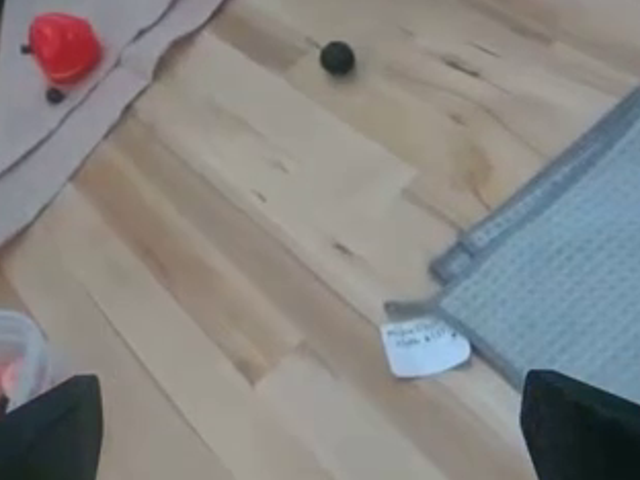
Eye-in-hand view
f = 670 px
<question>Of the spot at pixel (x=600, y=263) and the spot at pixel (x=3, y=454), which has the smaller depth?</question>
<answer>the spot at pixel (x=3, y=454)</answer>
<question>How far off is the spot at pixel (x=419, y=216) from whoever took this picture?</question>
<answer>approx. 17.3in</answer>
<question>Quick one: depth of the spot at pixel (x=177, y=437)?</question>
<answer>approx. 16.0in</answer>
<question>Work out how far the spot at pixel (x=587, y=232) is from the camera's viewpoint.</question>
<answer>approx. 15.5in</answer>
